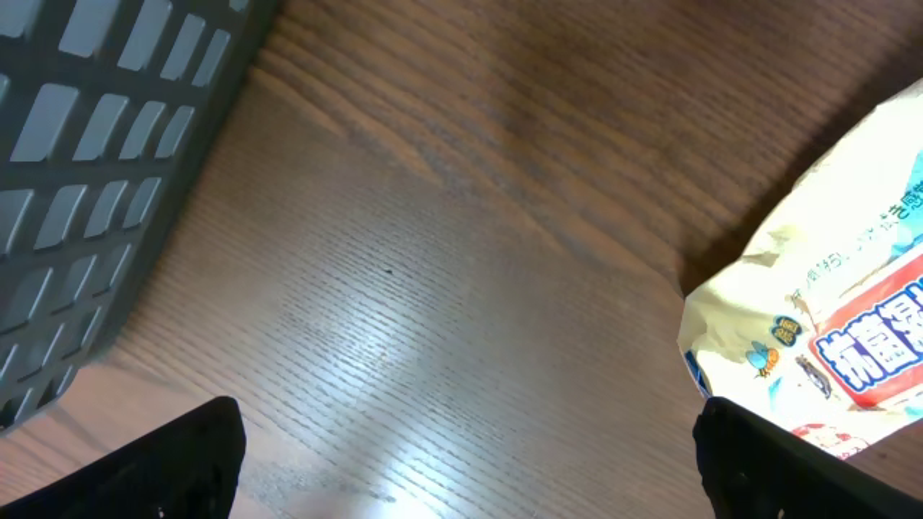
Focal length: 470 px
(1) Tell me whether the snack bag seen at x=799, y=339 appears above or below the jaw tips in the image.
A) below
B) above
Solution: B
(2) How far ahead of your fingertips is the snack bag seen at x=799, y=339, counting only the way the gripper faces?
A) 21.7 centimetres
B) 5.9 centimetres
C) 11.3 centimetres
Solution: C
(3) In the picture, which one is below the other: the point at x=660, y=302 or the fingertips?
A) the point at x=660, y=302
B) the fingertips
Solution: B
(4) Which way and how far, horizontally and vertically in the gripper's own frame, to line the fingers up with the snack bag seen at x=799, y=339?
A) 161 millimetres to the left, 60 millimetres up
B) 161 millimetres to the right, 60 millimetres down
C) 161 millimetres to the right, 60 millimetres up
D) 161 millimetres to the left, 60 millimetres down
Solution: B
